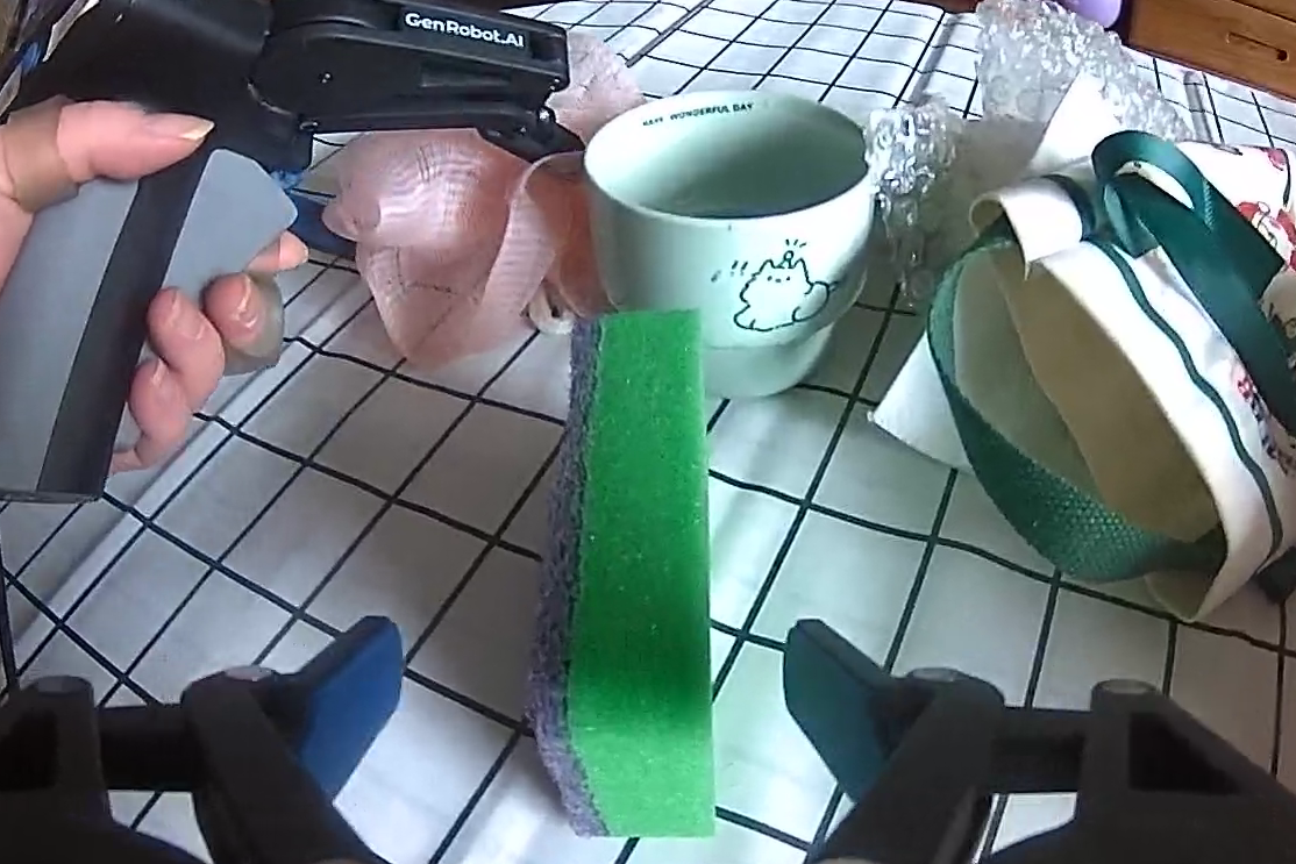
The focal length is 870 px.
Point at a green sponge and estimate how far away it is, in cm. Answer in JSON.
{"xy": [625, 659], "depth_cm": 14.1}
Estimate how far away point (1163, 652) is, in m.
0.194
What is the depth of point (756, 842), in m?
0.178
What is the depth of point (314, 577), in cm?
24.7
